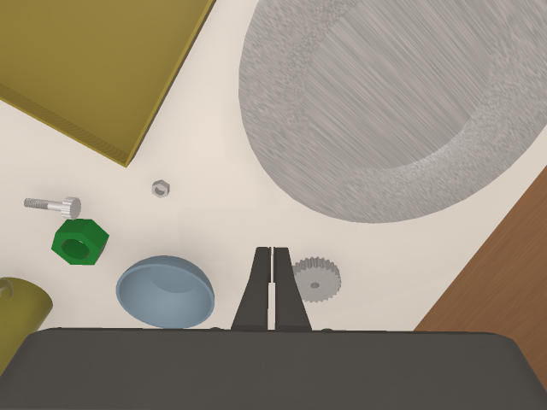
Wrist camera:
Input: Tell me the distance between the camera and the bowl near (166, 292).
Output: The depth is 35.7 centimeters.
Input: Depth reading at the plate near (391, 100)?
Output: Approximately 23.9 centimeters.
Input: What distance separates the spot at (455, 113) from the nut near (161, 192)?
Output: roughly 23.7 centimeters
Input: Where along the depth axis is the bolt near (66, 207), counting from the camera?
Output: About 28.2 centimeters from the camera.
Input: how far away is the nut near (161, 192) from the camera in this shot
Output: That's 28.8 centimeters.
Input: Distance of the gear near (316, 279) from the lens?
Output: 33.0 centimeters from the camera.
